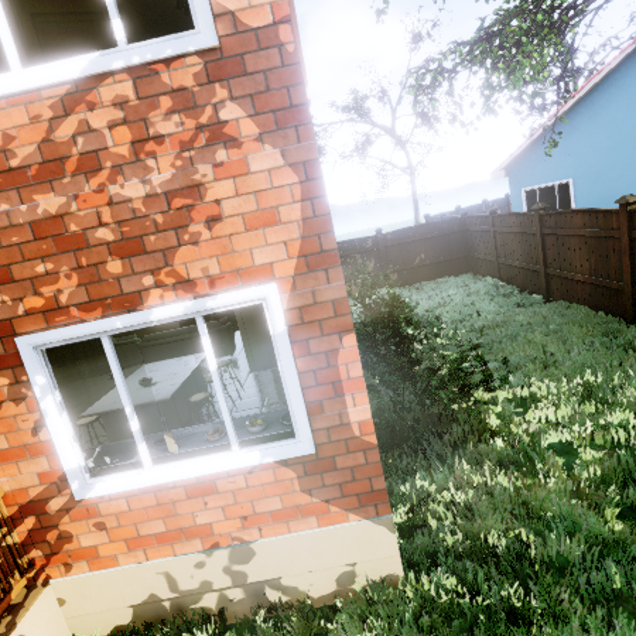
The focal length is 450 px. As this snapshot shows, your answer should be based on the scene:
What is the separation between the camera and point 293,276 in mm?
3352

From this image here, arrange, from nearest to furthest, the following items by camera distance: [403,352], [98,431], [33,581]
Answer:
[33,581] < [403,352] < [98,431]

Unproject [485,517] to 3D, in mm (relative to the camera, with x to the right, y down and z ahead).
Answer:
(1664, 1980, 4402)

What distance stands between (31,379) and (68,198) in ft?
4.61

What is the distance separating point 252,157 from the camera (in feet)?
10.4

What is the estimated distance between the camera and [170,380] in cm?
628

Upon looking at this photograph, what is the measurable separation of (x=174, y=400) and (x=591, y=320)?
811 centimetres

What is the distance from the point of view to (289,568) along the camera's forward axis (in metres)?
3.87

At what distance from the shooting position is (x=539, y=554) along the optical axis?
12.5 ft

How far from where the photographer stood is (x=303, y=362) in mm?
3489

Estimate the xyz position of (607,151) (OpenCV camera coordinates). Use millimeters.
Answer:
(10705, -6142, 16560)

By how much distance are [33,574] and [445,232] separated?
54.6 ft

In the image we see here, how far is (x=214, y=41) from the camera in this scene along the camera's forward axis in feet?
9.90

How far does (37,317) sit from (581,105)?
19.5 meters

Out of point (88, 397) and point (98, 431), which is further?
point (88, 397)

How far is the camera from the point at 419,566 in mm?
4126

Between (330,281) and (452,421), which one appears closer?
(330,281)

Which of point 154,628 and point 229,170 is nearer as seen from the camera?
point 229,170

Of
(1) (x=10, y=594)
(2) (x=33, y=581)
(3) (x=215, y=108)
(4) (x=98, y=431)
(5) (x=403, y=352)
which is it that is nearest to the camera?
(3) (x=215, y=108)

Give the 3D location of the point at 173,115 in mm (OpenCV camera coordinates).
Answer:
(-983, -1383, 3137)

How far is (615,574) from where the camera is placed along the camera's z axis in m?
3.31

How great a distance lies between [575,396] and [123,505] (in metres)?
5.77

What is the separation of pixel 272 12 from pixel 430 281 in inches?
619
